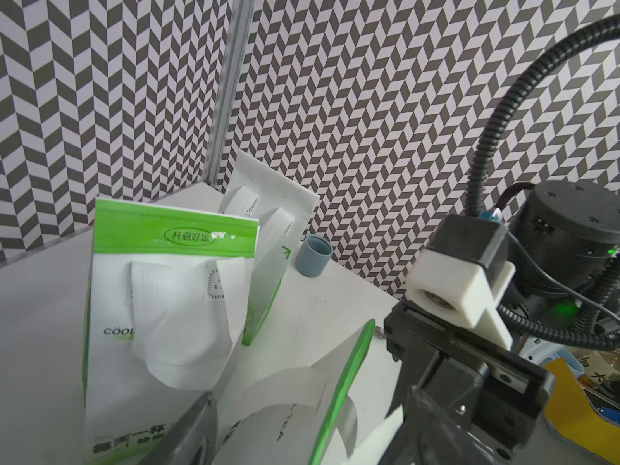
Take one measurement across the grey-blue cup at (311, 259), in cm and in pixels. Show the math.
Physical size ≈ 9.7 cm
Edges: (303, 274), (323, 238)
Size in pixels = √((323 − 303)² + (274 − 238)²) = 41 px
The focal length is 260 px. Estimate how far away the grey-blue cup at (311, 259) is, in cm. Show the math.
Depth = focal length × physical size ÷ size in pixels = 260 × 9.7 ÷ 41 = 61.5 cm
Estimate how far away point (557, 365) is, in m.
0.633
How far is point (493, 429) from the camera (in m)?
0.171
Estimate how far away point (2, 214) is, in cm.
34.3
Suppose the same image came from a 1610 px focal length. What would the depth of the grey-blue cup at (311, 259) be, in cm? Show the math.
Depth = focal length × physical size ÷ size in pixels = 1610 × 9.7 ÷ 41 = 380.9 cm
